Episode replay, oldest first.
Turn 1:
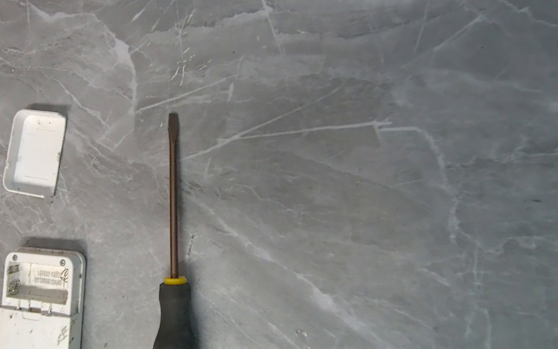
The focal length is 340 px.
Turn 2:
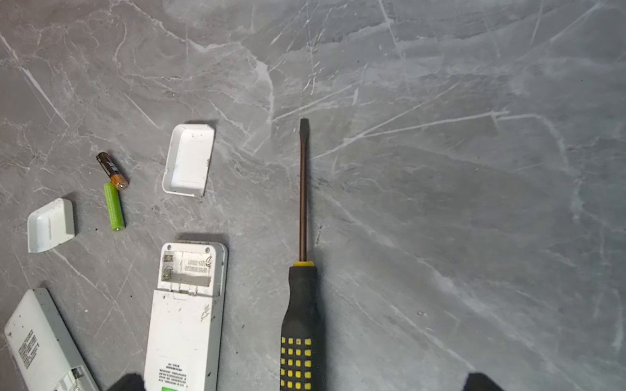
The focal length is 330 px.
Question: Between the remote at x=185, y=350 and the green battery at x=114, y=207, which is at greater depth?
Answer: The green battery

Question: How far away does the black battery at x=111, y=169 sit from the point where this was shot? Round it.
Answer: 29 centimeters

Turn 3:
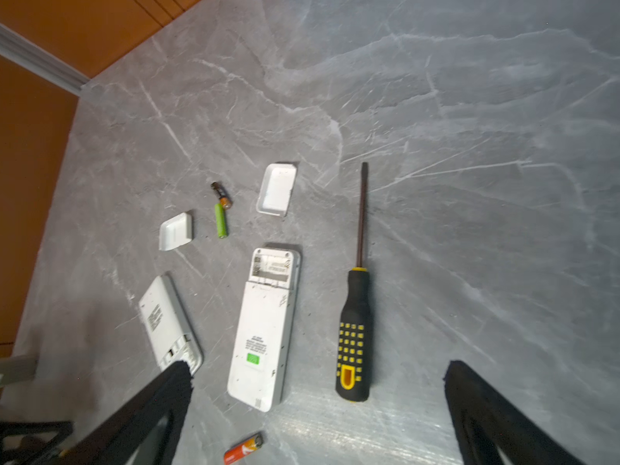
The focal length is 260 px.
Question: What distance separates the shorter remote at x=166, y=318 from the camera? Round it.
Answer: 33 centimeters

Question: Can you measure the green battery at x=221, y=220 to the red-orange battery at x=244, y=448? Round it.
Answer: 22 centimeters

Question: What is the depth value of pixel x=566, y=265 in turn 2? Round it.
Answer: 18 centimeters

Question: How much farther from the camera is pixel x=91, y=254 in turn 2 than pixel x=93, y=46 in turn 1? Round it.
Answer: 8 centimeters

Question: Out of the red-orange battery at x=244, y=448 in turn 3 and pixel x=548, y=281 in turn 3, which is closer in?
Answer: Pixel x=548, y=281 in turn 3

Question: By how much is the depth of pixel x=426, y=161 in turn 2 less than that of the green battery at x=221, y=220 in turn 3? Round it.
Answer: 12 centimeters

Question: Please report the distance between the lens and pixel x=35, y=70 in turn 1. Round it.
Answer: 21 centimeters

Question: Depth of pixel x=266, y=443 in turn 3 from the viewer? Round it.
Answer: 25 centimeters

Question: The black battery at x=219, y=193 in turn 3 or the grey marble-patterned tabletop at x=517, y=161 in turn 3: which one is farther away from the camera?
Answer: The black battery

